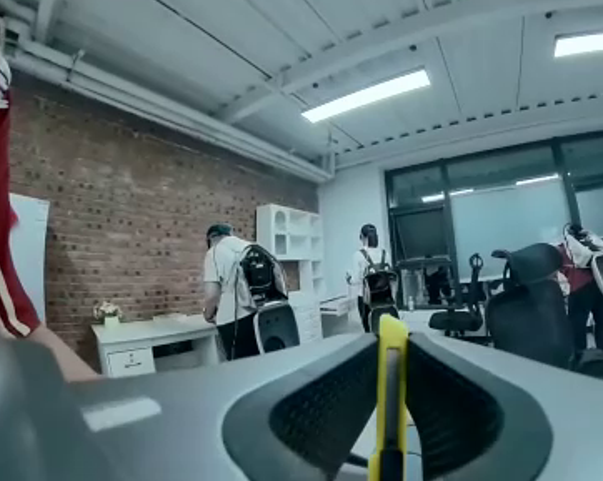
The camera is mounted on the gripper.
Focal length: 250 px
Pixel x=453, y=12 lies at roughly 1.04 m from the camera.
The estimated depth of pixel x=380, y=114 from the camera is 2.63 m.
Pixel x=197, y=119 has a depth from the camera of 2.23 m.
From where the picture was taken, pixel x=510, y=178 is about 2.45 m away.
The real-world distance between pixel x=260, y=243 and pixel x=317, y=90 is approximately 1.84 m.
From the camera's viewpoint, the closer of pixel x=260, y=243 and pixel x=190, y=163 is pixel x=190, y=163.
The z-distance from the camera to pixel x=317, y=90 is 2.31 m.
